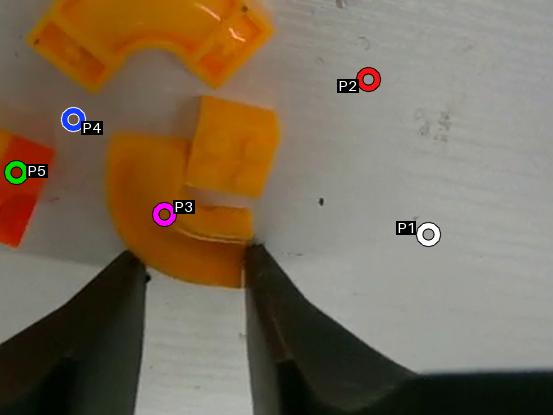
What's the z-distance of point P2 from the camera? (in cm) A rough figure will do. 13
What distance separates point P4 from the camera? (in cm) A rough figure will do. 13
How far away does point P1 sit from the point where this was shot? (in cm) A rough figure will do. 15
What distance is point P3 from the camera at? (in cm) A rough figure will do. 14
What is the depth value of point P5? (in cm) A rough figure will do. 12
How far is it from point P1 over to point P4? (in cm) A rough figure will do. 8
